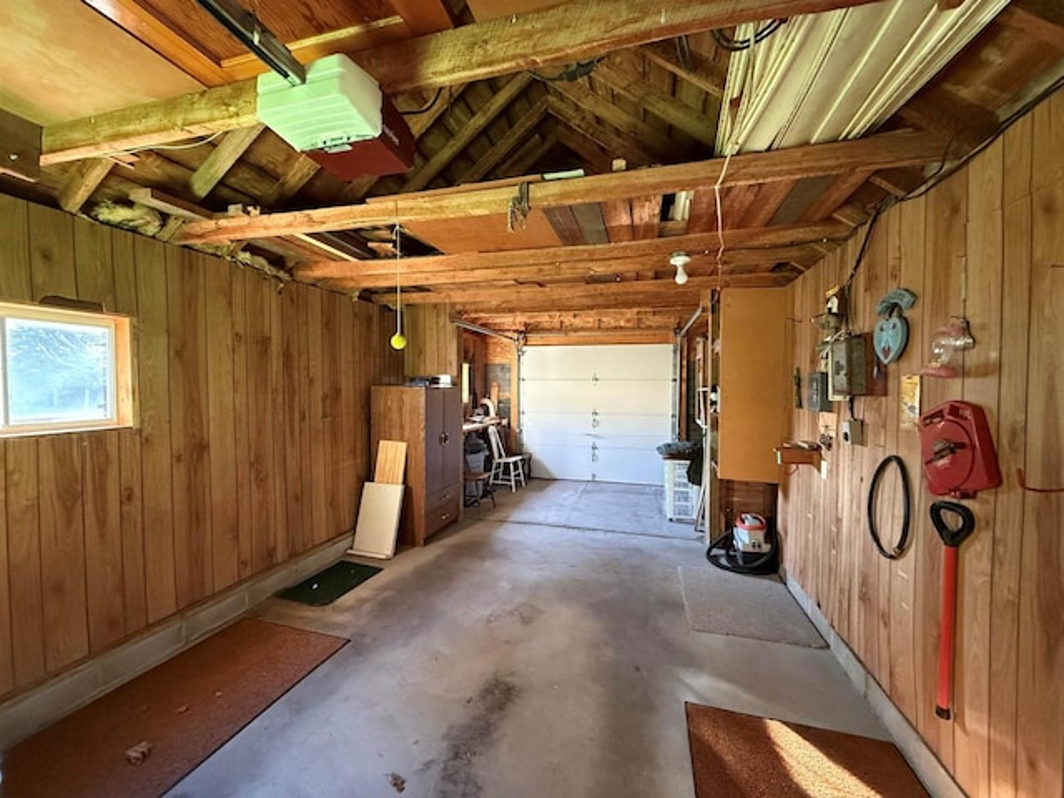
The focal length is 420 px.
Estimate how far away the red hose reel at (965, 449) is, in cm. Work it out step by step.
Opposite edges: (958, 399), (958, 498)
Real size: about 32.8 cm
Size in the image = 498 - 399 = 99 px
Depth = focal length * real size / size in the image = 420 * 32.8 / 99 = 139.2 cm
